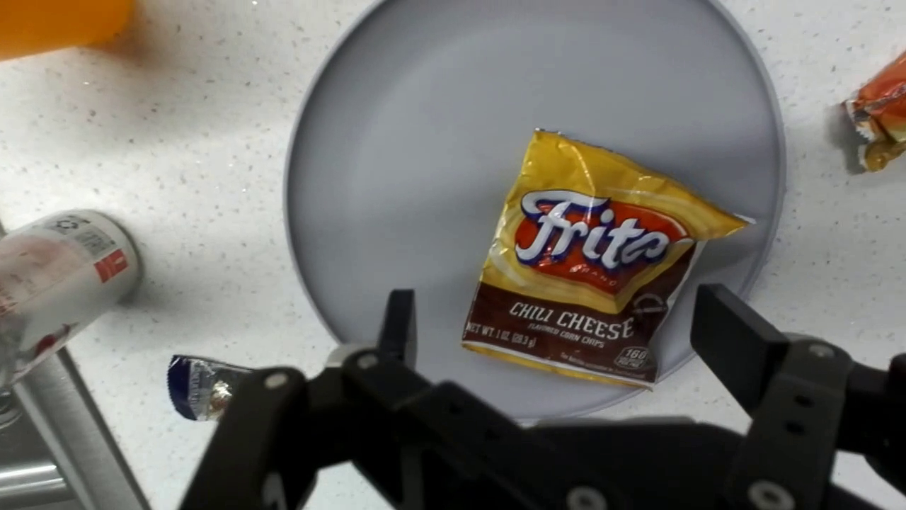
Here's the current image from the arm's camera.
Query: I'm curious how wide the chip bag is. Roughly is fine.
Result: 11 centimetres
Query: Roughly how far is the chip bag at [580, 261] from the grey plate at [396, 177] in the actual scene? Roughly is fine.
Result: 11 centimetres
Query: What's the camera's distance to the grey plate? Roughly is fine.
Result: 28 centimetres
